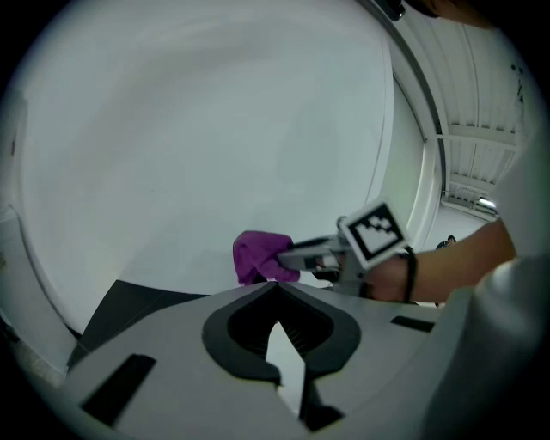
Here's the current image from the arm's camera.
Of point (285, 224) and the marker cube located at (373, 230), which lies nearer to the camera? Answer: the marker cube located at (373, 230)
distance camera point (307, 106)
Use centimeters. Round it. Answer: 27 centimeters
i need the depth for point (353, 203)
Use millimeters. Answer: 445 millimeters
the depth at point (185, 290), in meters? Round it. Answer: 0.30 meters
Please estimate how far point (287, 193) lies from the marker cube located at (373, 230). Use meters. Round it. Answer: 0.24 meters
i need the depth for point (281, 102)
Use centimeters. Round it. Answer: 25 centimeters
